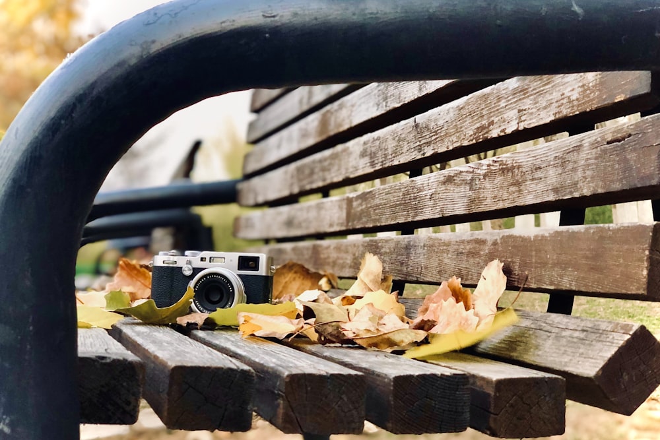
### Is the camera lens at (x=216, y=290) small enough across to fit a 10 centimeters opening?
yep

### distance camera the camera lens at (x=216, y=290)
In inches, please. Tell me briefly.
The camera lens at (x=216, y=290) sits 41 inches from the camera.

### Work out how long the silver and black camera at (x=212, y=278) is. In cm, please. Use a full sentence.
The overall length of the silver and black camera at (x=212, y=278) works out to 13 centimeters.

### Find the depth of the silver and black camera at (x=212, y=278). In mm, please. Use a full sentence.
Seen from the camera, the silver and black camera at (x=212, y=278) lies at a depth of 1042 millimeters.

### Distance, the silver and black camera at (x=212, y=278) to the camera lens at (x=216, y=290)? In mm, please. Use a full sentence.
Measured point to point, the silver and black camera at (x=212, y=278) and the camera lens at (x=216, y=290) are 17 millimeters apart.

